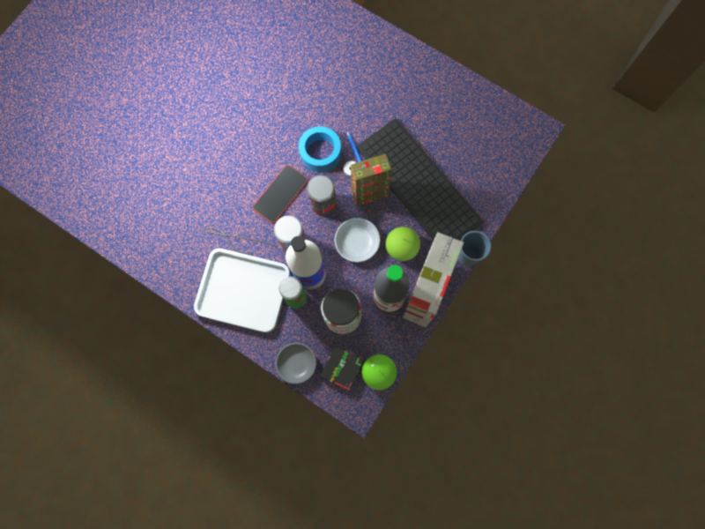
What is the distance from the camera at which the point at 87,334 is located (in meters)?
2.255

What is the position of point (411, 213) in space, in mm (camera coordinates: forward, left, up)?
(1550, -150, 128)

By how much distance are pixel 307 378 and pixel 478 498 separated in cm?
100.3

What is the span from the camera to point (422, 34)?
2.514 m

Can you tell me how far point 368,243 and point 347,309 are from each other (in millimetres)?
244

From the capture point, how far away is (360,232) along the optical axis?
5.077 ft

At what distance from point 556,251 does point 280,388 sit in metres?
1.136

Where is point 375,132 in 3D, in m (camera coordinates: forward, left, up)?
(1.598, -0.061, 0.343)

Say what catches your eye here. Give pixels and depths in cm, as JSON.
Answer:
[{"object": "bottle", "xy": [390, 289], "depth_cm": 128.8}, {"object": "tray", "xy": [241, 290], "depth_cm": 151.9}, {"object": "box", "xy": [342, 368], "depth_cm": 145.1}]

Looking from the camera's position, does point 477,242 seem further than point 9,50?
No

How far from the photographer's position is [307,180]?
157.7 cm

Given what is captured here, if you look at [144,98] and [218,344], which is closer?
[144,98]

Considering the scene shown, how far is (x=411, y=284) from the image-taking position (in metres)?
1.519

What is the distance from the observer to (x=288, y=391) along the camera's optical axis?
219.7 centimetres

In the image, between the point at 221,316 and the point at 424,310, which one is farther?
the point at 221,316

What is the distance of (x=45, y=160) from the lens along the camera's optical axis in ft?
5.280

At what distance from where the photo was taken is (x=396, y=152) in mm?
1581

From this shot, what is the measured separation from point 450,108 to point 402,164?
0.690 ft
